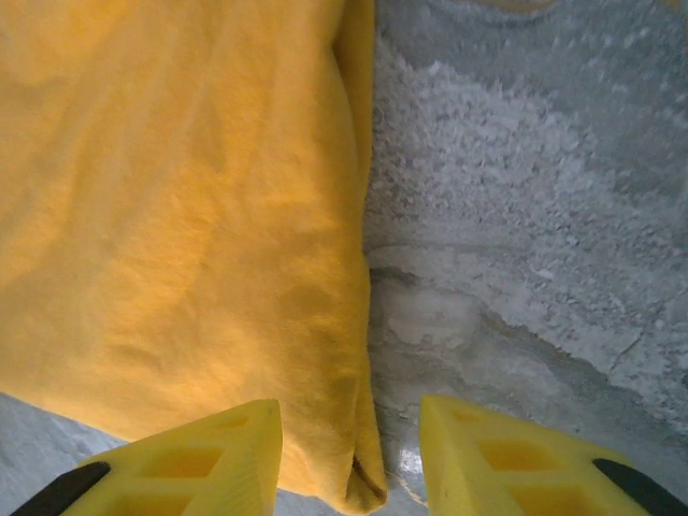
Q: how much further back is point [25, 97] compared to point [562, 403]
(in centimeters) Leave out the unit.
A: 9.3
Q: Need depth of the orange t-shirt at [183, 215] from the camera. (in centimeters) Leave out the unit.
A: 14.5
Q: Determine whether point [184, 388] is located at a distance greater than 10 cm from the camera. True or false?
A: true
